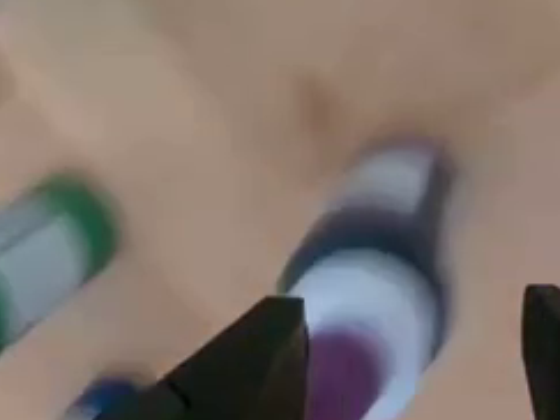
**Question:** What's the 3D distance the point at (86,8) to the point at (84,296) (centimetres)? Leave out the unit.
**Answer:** 9.3

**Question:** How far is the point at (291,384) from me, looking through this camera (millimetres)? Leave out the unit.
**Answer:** 87

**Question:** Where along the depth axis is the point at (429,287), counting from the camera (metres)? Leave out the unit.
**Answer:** 0.139

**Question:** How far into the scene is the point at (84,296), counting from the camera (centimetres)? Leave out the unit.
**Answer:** 25.1

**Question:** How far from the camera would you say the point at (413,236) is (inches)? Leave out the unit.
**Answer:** 5.8

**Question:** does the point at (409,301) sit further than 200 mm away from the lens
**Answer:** no

